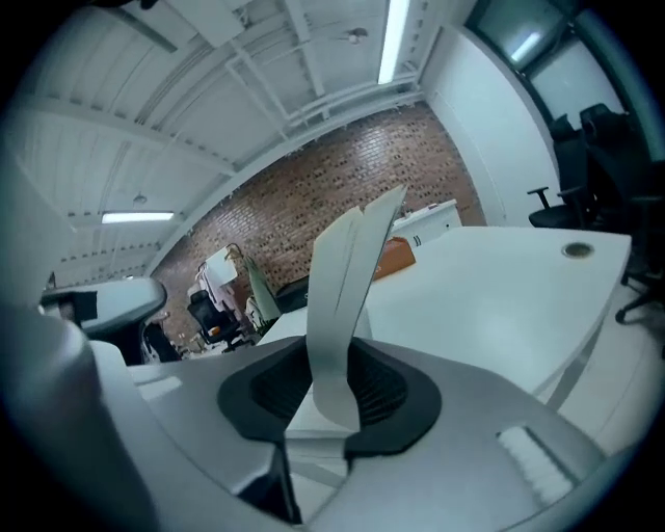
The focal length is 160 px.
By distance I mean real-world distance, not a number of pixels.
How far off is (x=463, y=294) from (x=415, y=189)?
2232 mm

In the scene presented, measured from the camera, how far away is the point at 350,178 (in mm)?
2017

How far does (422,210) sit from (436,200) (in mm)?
320

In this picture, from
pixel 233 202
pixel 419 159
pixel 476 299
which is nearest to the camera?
pixel 476 299

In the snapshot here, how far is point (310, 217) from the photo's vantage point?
218.8cm

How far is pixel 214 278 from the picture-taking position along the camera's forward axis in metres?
2.048

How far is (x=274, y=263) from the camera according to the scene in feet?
7.845

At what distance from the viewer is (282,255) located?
235.1 centimetres

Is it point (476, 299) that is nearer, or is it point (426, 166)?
point (476, 299)

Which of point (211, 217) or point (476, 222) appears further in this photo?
point (211, 217)

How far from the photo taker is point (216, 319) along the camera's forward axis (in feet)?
6.589

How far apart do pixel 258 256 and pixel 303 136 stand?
1949 mm

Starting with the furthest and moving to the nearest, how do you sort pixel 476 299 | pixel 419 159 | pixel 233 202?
pixel 233 202 → pixel 419 159 → pixel 476 299

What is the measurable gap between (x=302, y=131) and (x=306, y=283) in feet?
7.941

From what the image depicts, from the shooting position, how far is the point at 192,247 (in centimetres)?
254.2

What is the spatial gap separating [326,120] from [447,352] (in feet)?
9.076

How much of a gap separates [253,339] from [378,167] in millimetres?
3174

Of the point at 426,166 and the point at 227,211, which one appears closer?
the point at 426,166

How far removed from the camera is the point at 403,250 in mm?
435

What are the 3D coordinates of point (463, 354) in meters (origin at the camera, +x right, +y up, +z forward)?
(0.137, -0.098, 0.122)

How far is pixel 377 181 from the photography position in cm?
198.1

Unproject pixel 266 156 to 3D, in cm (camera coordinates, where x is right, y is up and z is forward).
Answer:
(-102.4, 162.0, 204.6)

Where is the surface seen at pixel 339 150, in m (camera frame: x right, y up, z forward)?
(0.087, 1.584, 1.957)
